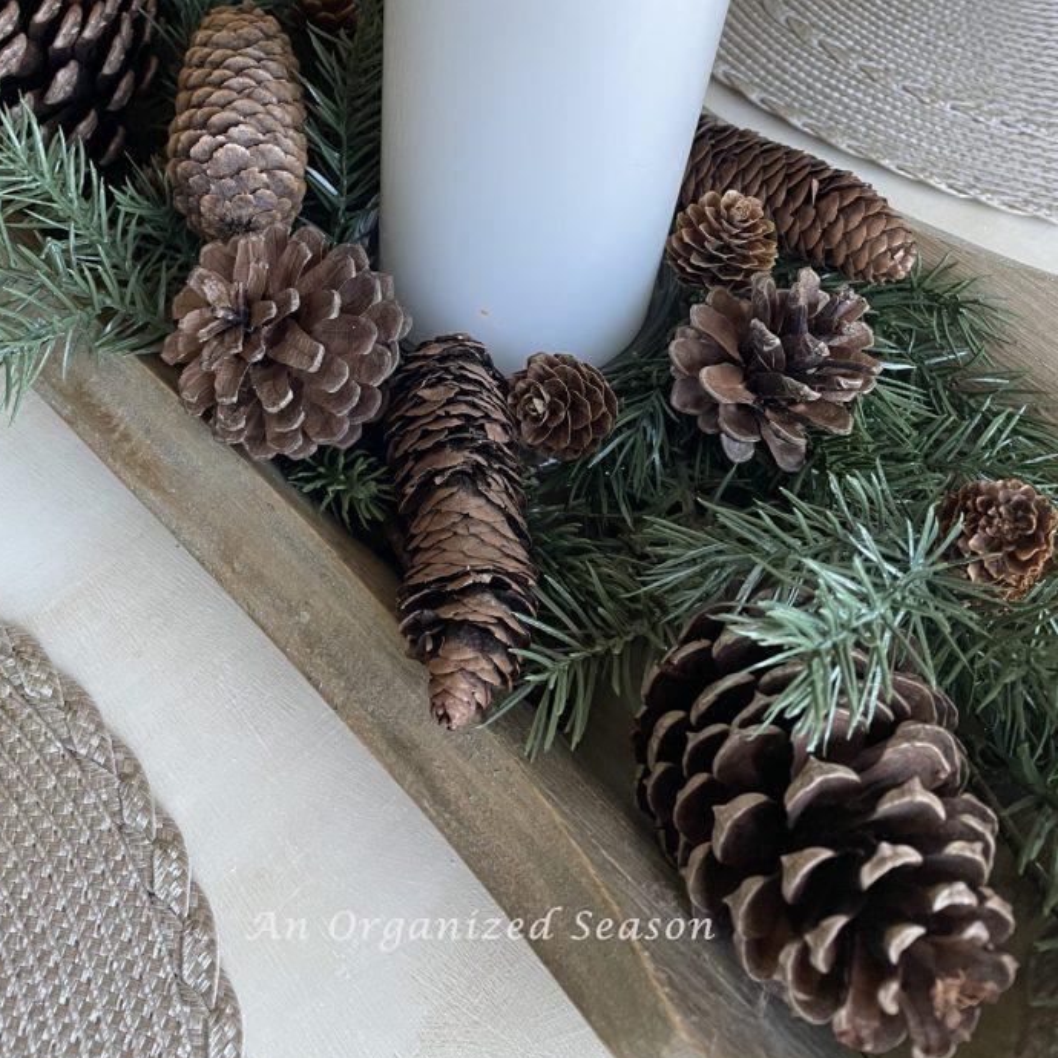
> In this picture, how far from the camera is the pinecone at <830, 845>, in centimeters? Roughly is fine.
32cm
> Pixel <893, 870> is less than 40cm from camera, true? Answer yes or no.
yes
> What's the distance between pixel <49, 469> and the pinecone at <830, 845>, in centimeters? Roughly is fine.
20cm
